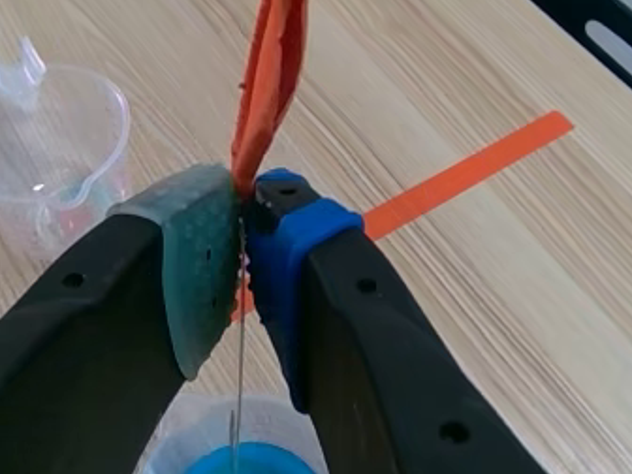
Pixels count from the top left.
Find the real distance, not the image one, between pixel (x=301, y=392) and pixel (x=38, y=252). Use meters. Return JSON.
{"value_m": 0.366}
Range to pixel (x=537, y=132) (meters)? Return JSON.
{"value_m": 0.523}
How far apart are pixel (x=63, y=44) and pixel (x=531, y=273) in real space, point to point (meters)? Return JSON.
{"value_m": 0.373}
What's the range from the camera to pixel (x=63, y=44) (meters)? Return JSON.
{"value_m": 0.540}
What's the z-distance of pixel (x=531, y=273) from the camera (meters)? Return JSON.
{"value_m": 0.468}
